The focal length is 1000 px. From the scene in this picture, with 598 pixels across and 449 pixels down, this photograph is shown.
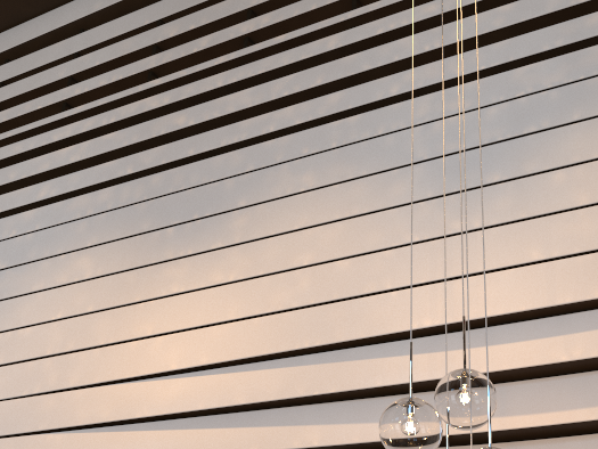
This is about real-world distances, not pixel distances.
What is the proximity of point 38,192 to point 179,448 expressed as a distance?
1791 mm

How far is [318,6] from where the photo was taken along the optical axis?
4.81m

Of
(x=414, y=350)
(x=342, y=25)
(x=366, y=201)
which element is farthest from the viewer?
(x=342, y=25)

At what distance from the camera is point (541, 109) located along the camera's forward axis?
379 centimetres

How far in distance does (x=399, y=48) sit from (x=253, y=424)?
1.69 m

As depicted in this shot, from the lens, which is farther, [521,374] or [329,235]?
[329,235]

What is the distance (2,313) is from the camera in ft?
15.6

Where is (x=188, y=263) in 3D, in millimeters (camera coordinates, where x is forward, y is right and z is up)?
(4306, -477, -170)

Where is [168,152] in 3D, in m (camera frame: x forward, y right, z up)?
(4.73, -0.62, 0.34)

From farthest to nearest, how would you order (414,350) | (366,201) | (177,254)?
(177,254) → (366,201) → (414,350)

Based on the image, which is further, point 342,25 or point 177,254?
point 342,25

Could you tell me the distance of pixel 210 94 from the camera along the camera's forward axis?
4.83 meters

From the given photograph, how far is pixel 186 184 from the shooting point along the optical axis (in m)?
4.56

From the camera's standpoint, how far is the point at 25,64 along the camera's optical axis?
593 cm

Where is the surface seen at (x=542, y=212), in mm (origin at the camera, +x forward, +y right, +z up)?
(3568, 851, 40)

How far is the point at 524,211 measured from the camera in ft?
11.8

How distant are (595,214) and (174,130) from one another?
211 cm

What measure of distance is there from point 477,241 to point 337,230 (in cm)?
60

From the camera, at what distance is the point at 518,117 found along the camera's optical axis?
12.5 feet

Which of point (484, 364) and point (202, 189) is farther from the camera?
point (202, 189)

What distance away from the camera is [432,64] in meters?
4.17

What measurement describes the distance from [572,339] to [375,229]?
0.89m

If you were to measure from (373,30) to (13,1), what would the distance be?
254 cm
